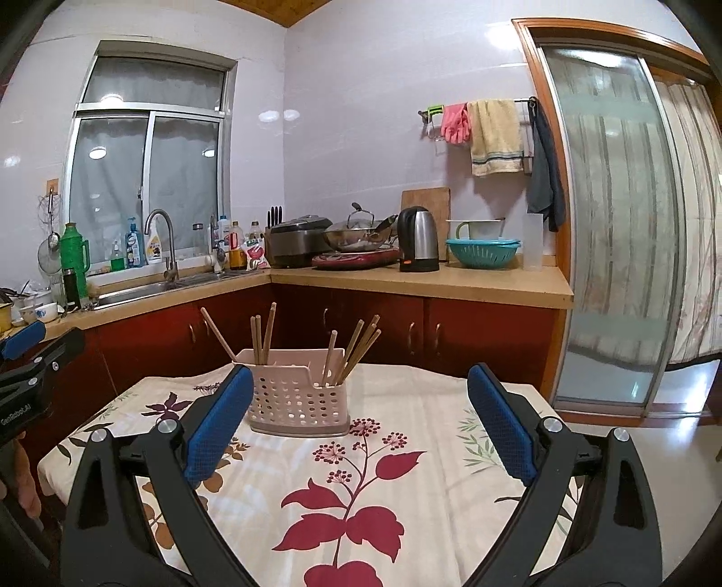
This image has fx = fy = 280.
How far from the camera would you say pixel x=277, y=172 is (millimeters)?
1802
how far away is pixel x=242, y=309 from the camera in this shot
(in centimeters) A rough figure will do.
109
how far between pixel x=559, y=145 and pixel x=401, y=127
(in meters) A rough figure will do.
0.80
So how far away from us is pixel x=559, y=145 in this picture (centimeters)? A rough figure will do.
83
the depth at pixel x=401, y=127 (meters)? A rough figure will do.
1.27
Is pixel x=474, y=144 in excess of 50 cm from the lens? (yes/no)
Yes.
